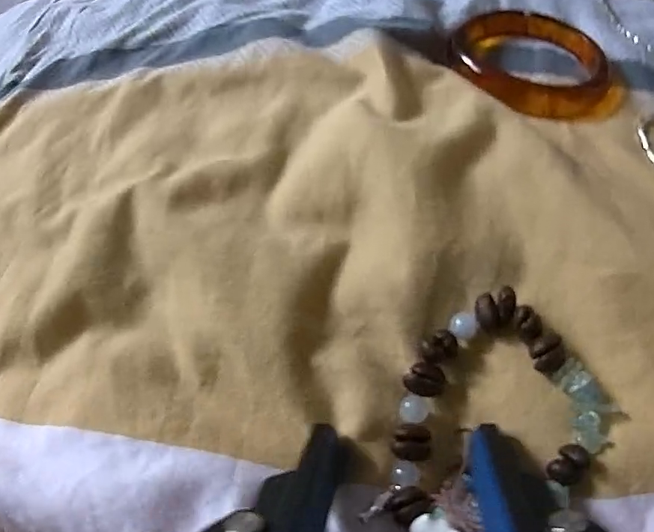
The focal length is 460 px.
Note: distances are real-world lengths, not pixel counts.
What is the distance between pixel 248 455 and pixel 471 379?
0.208 feet

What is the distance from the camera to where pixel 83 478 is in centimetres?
11.0

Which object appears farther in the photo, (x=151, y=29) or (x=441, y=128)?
(x=151, y=29)

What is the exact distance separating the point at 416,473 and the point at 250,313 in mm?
65

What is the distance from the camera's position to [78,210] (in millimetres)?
169

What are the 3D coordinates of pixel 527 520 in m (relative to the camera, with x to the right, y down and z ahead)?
(0.035, 0.046, 0.068)

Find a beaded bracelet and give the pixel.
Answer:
[488,411]

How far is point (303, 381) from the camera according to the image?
4.81 inches

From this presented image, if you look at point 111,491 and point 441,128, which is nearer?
point 111,491

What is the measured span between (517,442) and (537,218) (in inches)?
2.60

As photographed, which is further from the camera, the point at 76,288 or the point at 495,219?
the point at 76,288

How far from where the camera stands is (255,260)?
0.14 meters

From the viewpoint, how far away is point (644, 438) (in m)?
0.09

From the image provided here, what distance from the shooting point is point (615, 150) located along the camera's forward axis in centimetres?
14.7

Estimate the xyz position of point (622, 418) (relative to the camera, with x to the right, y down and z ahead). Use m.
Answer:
(0.077, 0.039, 0.097)

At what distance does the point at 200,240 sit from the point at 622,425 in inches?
5.44

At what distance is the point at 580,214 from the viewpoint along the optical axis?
4.89 inches

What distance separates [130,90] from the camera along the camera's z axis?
0.20 meters
